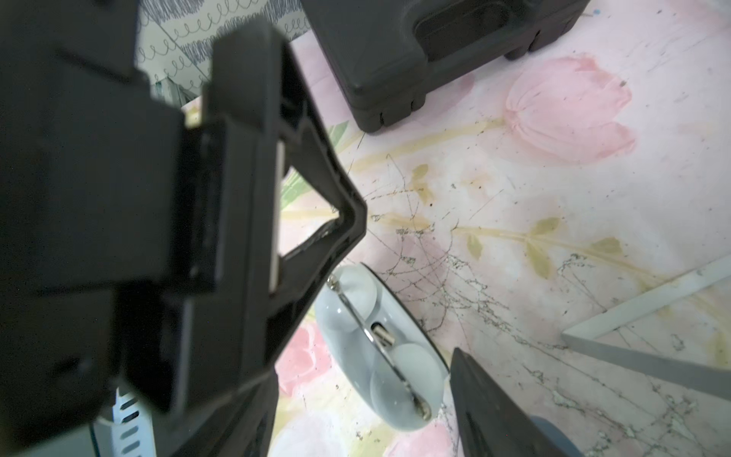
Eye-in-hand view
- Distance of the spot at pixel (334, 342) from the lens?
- 13.0cm
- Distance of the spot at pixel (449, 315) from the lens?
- 20.9cm
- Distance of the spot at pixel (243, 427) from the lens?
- 6.9cm
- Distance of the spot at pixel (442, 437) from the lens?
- 18.8cm
